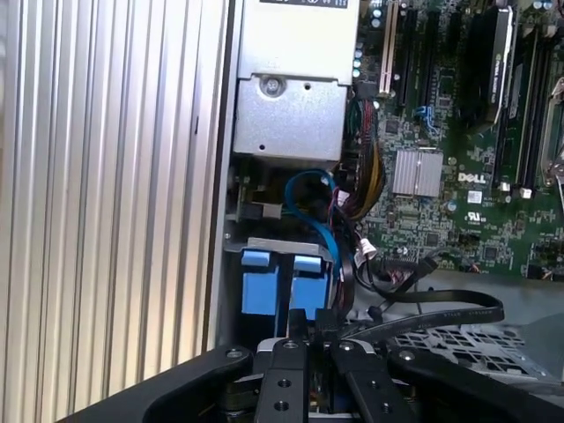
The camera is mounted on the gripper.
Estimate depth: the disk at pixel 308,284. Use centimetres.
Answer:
About 21.4 cm from the camera.
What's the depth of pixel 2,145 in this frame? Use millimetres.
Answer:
Close to 385 mm.
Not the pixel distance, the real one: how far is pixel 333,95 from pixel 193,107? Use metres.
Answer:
Around 0.219 m, point to point.
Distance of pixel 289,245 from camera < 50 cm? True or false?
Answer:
True
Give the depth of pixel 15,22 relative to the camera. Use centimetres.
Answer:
The depth is 37.6 cm.
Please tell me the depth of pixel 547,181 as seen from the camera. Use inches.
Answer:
Its depth is about 12.9 in.
